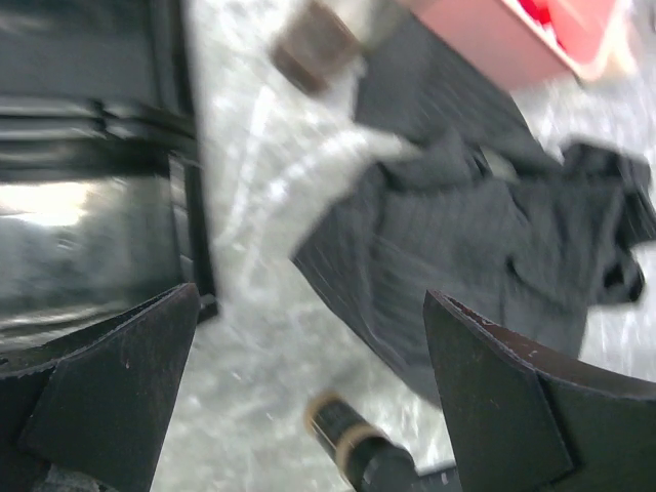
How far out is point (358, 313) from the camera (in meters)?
0.297

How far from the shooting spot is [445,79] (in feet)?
1.216

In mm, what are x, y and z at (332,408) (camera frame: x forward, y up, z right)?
(308, -123, 5)

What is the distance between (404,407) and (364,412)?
42 millimetres

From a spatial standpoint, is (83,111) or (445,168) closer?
(83,111)

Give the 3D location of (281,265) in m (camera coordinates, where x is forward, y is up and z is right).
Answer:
(0.322, -0.014, -0.036)

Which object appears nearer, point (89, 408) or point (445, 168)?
point (89, 408)

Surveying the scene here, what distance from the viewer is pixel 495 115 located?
394mm

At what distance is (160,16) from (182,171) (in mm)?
97

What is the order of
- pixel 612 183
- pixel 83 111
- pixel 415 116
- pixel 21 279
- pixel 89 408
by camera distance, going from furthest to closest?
pixel 415 116 > pixel 612 183 > pixel 21 279 > pixel 83 111 > pixel 89 408

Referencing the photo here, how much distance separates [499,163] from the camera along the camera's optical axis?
1.300 ft

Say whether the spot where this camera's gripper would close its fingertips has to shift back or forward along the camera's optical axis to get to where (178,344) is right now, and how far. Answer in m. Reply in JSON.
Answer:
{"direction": "back", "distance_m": 0.019}

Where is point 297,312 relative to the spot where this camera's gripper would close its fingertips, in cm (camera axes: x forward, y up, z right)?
(17.8, -3.4, -1.8)

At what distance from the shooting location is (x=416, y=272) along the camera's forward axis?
1.004ft

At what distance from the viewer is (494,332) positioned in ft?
0.327

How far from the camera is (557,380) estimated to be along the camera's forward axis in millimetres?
66

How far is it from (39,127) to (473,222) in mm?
295

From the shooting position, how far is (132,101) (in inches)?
8.21

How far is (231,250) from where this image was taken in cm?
30.7

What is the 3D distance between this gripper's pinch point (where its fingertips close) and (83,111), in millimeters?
152

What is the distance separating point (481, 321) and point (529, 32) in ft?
1.031

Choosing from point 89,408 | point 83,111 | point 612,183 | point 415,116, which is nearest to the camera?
point 89,408

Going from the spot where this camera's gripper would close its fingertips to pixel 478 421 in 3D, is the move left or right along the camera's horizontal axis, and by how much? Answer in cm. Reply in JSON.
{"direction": "right", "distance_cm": 4.2}

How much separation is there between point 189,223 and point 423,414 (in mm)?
277

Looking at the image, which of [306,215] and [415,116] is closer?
[306,215]

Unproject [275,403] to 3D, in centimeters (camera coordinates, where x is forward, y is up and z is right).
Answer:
(32.1, -12.4, -4.1)

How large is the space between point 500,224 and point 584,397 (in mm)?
298
